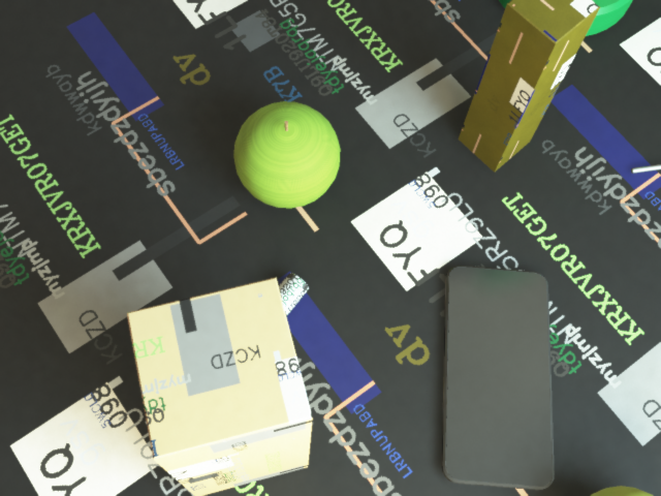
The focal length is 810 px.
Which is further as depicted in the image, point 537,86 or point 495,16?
point 495,16

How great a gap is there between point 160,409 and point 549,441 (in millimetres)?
293

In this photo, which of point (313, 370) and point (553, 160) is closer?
point (313, 370)

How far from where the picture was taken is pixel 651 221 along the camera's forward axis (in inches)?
24.98

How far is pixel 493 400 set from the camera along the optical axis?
56.7 cm

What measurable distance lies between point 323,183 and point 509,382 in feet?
0.636

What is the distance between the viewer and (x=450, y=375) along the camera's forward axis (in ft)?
1.880

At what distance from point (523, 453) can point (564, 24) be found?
283 mm

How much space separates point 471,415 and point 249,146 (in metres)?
0.244

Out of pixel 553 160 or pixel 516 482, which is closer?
pixel 516 482

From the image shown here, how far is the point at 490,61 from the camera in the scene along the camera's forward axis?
555 mm

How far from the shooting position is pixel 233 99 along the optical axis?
0.663m

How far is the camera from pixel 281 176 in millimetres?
570

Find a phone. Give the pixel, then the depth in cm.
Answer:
(497, 379), 57.3 cm

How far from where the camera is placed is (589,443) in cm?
56.6

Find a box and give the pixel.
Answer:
[523,74]

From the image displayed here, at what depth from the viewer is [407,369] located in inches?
22.91

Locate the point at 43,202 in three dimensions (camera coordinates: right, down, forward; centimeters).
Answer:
(-21.9, -3.5, 62.1)

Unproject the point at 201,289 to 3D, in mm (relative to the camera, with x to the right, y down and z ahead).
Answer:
(-95, 31, 599)
